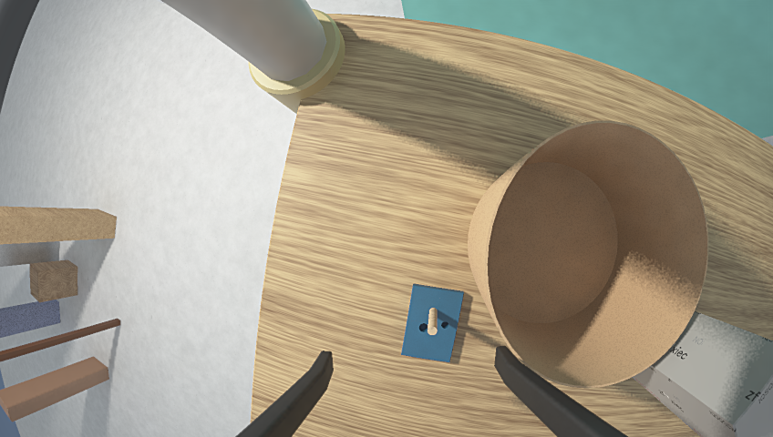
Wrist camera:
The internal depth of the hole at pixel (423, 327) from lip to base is 0.6 cm.
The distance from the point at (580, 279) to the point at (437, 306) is 12.1 cm.
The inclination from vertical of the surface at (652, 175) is 1°.
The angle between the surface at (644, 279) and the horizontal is 88°.
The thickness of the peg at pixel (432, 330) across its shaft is 0.6 cm.
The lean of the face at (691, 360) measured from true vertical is 0°.
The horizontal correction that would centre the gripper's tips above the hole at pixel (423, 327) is 1.5 cm.
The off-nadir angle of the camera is 8°.
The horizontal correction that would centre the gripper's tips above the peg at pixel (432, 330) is 0.8 cm.
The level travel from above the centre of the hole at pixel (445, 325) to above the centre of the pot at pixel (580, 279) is 10.5 cm.
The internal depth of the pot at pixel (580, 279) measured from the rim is 10.9 cm.
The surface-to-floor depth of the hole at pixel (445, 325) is 0.6 cm.
